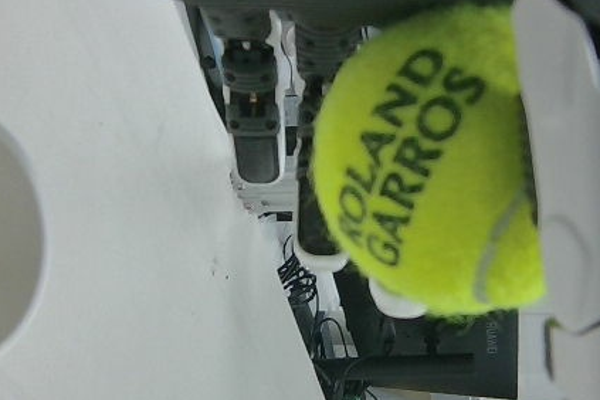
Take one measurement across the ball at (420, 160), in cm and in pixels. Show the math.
Real size ≈ 5.1 cm
Opposite edges: (401, 21), (442, 316)
Size in the image = sqrt((442 - 401)^2 + (316 - 21)^2) = 298 px
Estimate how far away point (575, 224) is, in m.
0.08
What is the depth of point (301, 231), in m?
0.22
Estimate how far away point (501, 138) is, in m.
0.10
